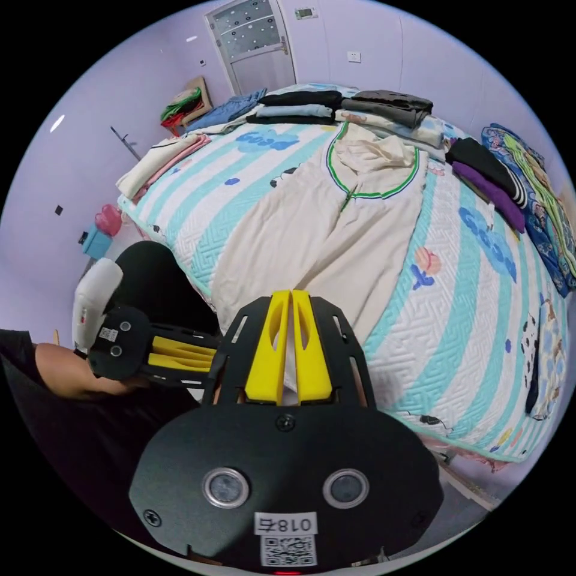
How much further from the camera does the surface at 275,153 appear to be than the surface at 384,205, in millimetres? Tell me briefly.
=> 125 millimetres.
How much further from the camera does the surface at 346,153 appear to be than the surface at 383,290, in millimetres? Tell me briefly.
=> 104 millimetres.
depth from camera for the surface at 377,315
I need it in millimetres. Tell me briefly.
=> Roughly 208 millimetres from the viewpoint.
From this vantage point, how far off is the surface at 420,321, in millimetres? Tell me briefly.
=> 193 millimetres or so.
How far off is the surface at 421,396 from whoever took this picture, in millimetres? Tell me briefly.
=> It's roughly 177 millimetres from the lens.
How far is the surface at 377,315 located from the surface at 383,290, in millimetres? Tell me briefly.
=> Approximately 35 millimetres.
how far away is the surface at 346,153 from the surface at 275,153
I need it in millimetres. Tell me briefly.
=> It comes to 198 millimetres.
